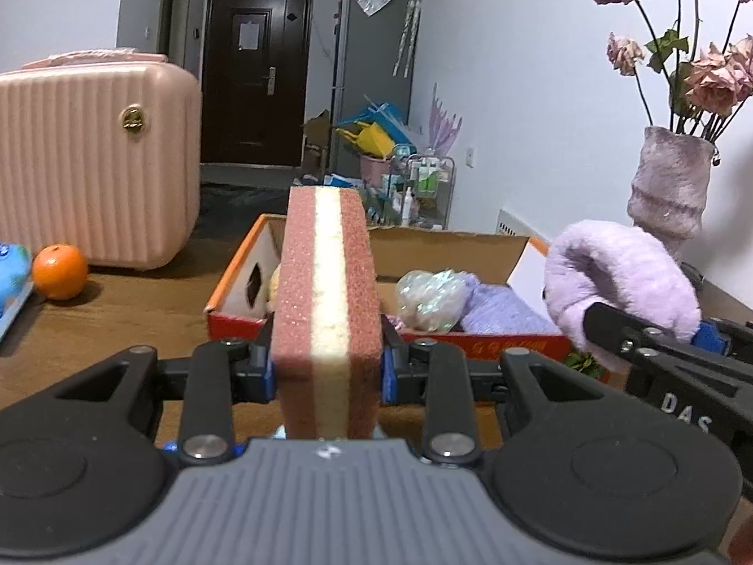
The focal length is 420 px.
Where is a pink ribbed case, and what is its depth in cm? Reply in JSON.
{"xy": [61, 165], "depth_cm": 39.6}
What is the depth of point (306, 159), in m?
4.649
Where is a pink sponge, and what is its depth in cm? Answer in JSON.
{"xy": [327, 346], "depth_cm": 11.1}
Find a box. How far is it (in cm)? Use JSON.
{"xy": [500, 259], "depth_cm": 49.0}
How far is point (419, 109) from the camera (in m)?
2.707
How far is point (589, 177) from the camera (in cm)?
100.0
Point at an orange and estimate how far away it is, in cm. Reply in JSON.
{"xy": [61, 266], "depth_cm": 36.3}
